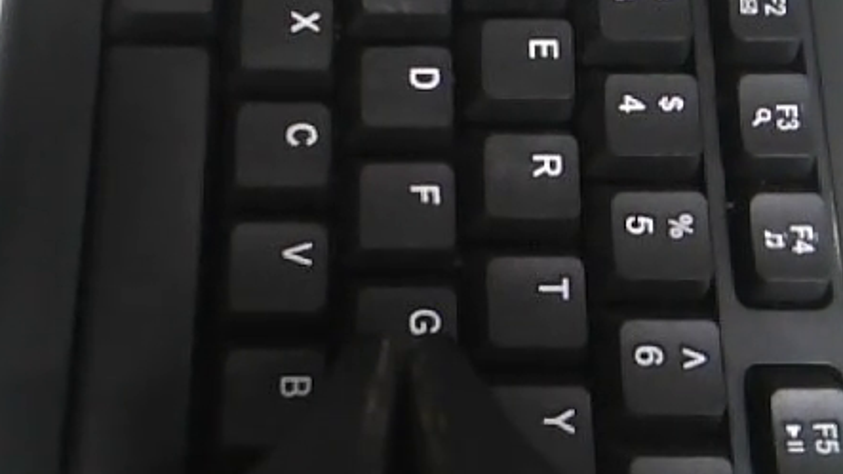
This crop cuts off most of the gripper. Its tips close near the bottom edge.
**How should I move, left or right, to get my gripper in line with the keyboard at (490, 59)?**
Right for the keyboard at (490, 59).

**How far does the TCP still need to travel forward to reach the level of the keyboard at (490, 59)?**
The keyboard at (490, 59) is 4.4 cm ahead.

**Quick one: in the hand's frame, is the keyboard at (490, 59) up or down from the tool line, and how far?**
Move the gripper 4.1 cm up.

